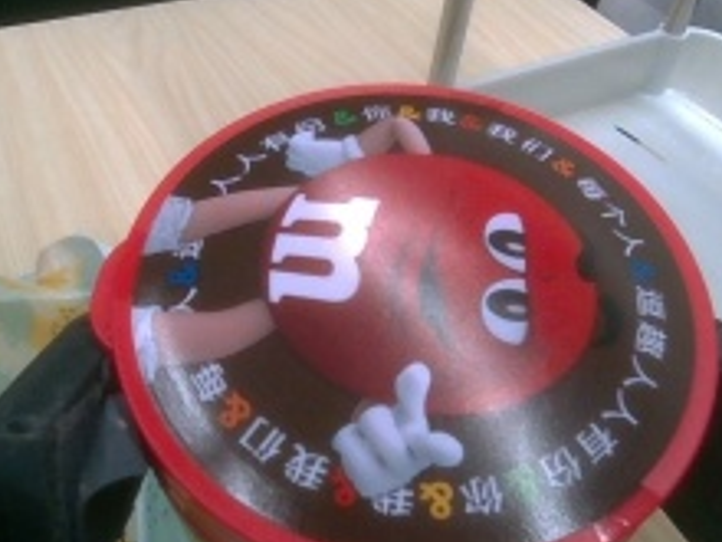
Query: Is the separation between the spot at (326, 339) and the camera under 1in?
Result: no
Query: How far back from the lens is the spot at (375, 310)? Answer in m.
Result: 0.076
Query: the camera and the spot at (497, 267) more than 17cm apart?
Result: no
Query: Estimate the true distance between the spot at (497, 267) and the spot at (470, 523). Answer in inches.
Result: 1.1
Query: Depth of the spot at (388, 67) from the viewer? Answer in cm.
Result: 48.6
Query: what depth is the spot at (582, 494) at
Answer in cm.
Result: 6.7
